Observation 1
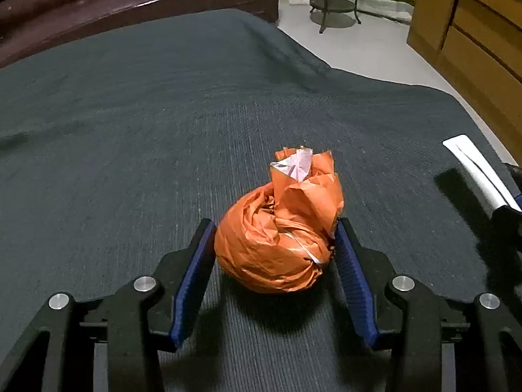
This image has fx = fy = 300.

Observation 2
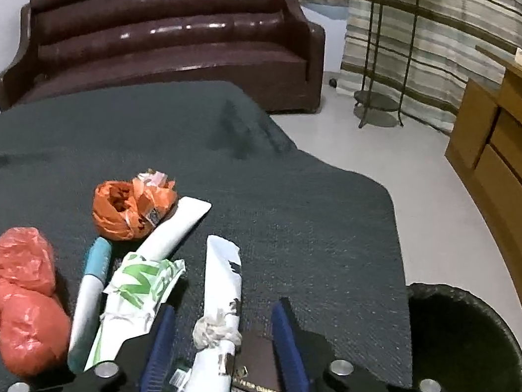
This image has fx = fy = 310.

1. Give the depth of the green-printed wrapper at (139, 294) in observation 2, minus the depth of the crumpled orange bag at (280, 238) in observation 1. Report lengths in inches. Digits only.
1.6
